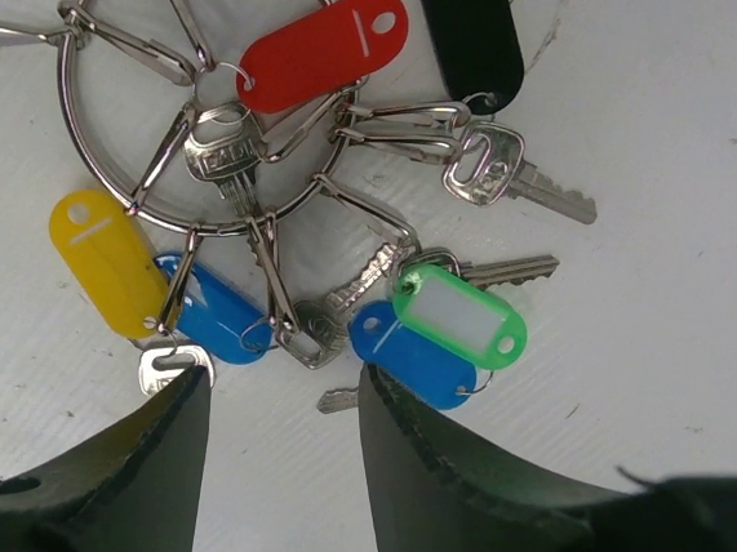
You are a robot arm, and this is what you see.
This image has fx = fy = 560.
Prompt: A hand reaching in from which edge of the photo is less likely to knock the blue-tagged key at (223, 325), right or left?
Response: right

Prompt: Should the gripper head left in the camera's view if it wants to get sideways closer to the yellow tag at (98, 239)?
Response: yes

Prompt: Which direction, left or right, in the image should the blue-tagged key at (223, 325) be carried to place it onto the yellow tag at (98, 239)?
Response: left

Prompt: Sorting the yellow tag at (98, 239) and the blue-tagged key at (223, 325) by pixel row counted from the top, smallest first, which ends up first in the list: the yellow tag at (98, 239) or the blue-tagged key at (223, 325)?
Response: the yellow tag

